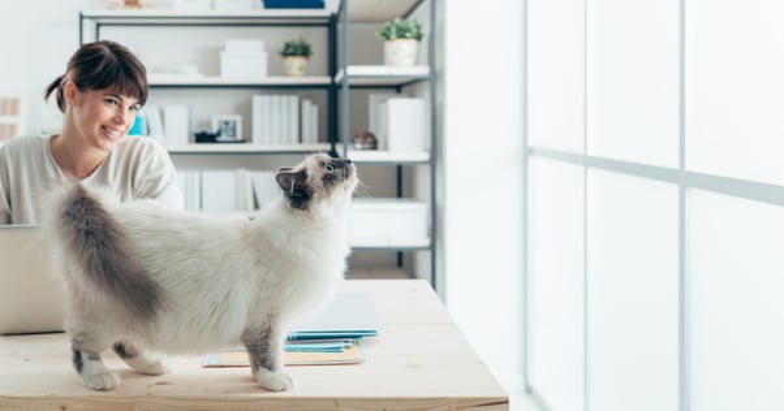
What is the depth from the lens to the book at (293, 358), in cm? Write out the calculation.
Edges: (207, 355), (363, 352)
Physical size across the view ≈ 22.0 cm
Size in pixels = √((363 - 207)² + (355 - 352)²) = 156 px
Focal length ≈ 940 px
Depth = focal length · physical size / size in pixels = 940 · 22.0 / 156 = 132.6 cm
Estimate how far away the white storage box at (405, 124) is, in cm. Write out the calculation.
Edges: (402, 97), (402, 152)
Physical size across the view ≈ 20.9 cm
Size in pixels = 152 - 97 = 55 px
Depth = focal length · physical size / size in pixels = 940 · 20.9 / 55 = 357.2 cm
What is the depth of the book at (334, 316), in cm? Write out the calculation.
Edges: (289, 332), (379, 329)
Physical size across the view ≈ 13.9 cm
Size in pixels = √((379 - 289)² + (332 - 329)²) = 90 px
Depth = focal length · physical size / size in pixels = 940 · 13.9 / 90 = 145.2 cm
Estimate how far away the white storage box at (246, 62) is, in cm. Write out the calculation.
Edges: (219, 64), (267, 64)
Physical size across the view ≈ 21.7 cm
Size in pixels = 267 - 219 = 48 px
Depth = focal length · physical size / size in pixels = 940 · 21.7 / 48 = 425.0 cm
